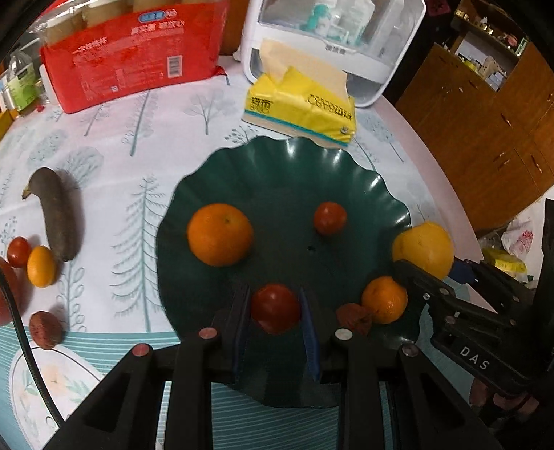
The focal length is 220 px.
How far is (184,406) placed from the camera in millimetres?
40

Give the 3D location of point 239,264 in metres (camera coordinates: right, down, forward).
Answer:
(-0.028, 0.030, 0.167)

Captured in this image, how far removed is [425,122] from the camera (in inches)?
54.37

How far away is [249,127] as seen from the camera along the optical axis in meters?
0.255

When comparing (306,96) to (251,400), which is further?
(306,96)

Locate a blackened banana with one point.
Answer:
[57, 214]

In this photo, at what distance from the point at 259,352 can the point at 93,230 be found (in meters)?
0.176

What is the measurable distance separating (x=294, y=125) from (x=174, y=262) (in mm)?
200

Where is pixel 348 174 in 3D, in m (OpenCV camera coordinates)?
(0.077, -0.055, 0.227)

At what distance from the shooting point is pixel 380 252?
20.1 centimetres

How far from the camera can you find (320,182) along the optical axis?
0.224 metres

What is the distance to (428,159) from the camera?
0.348m

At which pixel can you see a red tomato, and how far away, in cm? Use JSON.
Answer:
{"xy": [275, 310], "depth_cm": 10.2}

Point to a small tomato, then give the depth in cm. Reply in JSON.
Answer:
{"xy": [330, 218], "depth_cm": 17.9}

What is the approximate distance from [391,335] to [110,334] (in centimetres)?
22.6

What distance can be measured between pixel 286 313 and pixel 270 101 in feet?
0.723

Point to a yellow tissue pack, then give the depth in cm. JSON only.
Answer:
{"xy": [302, 105], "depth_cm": 22.4}

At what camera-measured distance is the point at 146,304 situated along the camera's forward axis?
0.457 ft

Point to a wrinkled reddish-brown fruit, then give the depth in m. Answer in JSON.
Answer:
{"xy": [354, 318], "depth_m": 0.141}

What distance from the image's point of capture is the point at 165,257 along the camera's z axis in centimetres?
13.7

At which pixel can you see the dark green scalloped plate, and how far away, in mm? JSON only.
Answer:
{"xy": [280, 171], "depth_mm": 215}

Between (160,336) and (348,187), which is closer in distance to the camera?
(160,336)

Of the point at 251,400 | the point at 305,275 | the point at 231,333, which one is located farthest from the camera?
the point at 305,275
